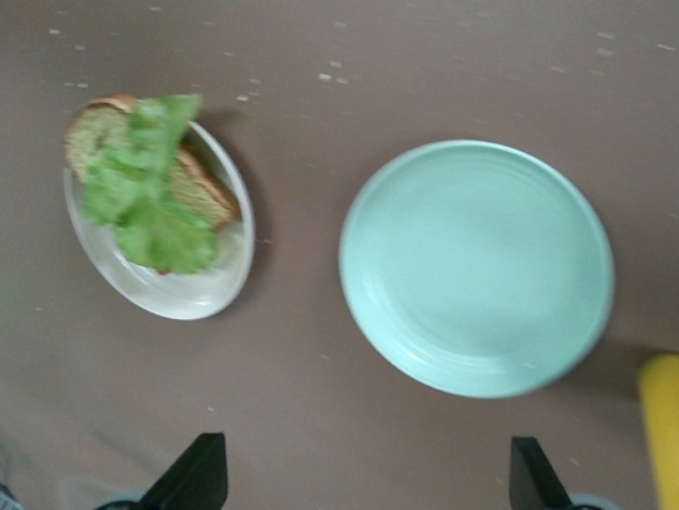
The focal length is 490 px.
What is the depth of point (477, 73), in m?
0.33
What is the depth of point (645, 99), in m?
0.31
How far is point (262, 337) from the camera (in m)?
0.47
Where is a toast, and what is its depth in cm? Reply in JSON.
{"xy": [98, 124], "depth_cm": 39.2}
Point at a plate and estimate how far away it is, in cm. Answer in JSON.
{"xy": [478, 263], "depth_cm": 37.3}
